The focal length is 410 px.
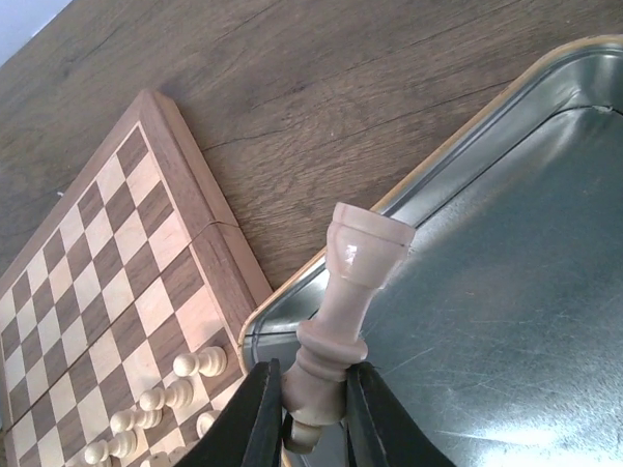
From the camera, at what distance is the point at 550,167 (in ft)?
0.57

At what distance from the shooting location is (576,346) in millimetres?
160

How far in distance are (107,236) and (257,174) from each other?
13.2 centimetres

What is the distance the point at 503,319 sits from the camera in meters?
0.17

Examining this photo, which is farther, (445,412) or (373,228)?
(445,412)

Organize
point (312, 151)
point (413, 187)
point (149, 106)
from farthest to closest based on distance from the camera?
1. point (149, 106)
2. point (312, 151)
3. point (413, 187)

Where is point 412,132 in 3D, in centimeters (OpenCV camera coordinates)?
(5.3, -5.3, 21.3)

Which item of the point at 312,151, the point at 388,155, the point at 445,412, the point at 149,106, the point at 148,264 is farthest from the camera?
the point at 149,106

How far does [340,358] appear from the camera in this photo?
81 millimetres

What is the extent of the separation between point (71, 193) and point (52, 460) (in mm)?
212

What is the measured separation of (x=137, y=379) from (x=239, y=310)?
0.10 metres

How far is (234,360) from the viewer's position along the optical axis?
0.22m

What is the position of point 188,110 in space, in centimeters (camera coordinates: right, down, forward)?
(-9.7, -9.7, 31.6)

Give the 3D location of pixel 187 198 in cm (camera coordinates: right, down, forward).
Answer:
(-8.0, -2.3, 26.1)

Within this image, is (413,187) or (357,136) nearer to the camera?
(413,187)

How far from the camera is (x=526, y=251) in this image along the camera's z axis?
174 millimetres

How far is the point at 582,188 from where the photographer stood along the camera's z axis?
0.17 metres

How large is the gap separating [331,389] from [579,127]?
0.16 m

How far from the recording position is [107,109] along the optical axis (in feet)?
1.26

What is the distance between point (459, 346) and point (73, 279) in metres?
0.29

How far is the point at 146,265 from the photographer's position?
0.891ft

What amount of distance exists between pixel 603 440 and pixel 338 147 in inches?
7.09

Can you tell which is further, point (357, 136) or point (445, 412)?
point (357, 136)
